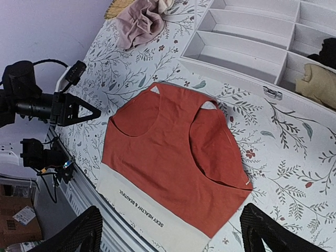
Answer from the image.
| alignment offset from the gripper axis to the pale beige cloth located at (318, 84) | 182 mm to the right, 63 mm up. |
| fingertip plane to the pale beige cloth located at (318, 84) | 106 mm. |
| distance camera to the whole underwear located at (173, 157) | 308 mm. |
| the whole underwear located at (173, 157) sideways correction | 8 mm to the right. |
